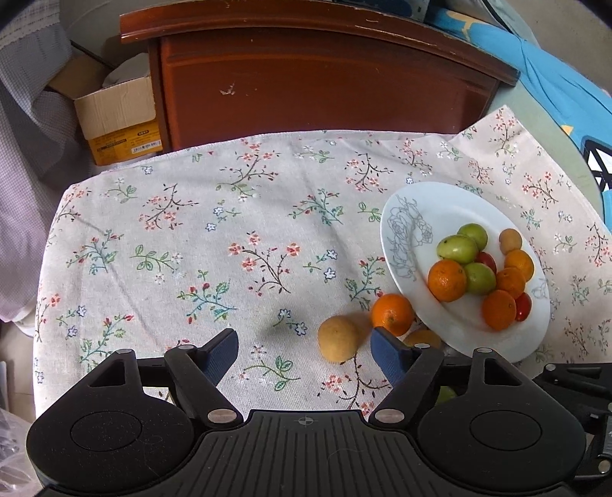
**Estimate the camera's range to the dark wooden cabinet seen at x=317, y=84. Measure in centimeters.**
25.7

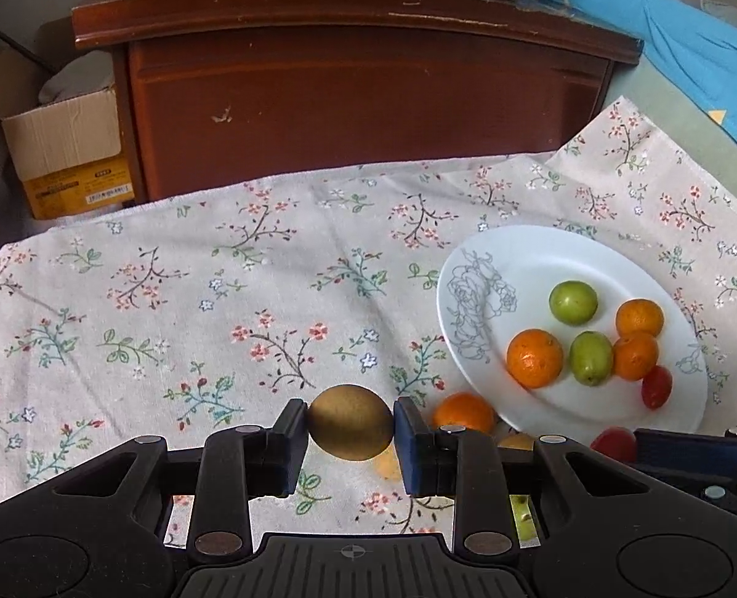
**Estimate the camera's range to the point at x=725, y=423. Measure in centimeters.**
24.7

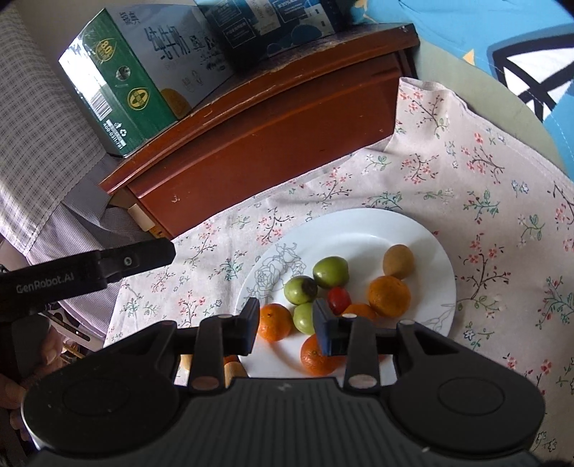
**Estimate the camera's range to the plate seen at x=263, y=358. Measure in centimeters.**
21.9

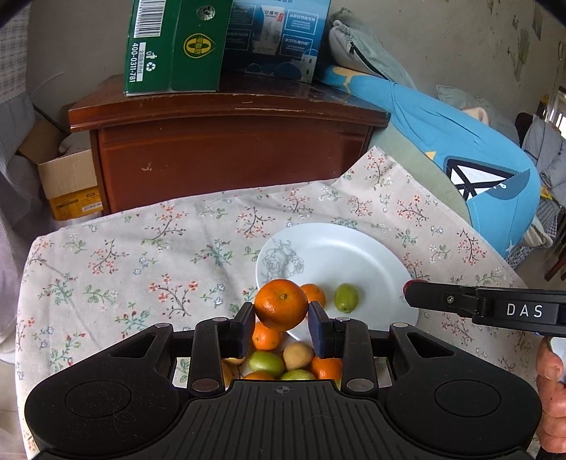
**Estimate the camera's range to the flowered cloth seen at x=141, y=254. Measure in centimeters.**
29.0

